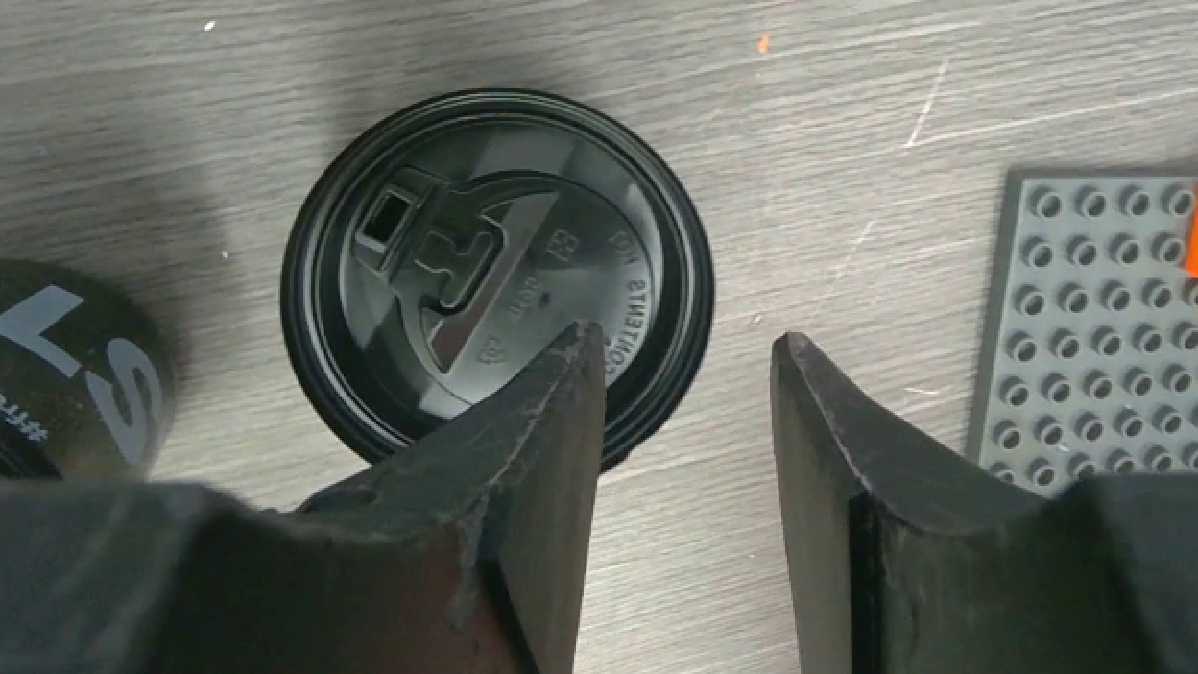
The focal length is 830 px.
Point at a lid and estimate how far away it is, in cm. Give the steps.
Location: (500, 225)
Edge pixels: (285, 270), (711, 284)
Size in pixels = √((711 - 285)² + (284 - 270)²) = 426 px
Physical size ≈ 8.8 cm
Distance from the camera = focal length × physical size / size in pixels = 830 × 8.8 / 426 = 17.1 cm
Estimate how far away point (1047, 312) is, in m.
0.267
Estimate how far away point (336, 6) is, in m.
0.204
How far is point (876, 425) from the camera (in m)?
0.097
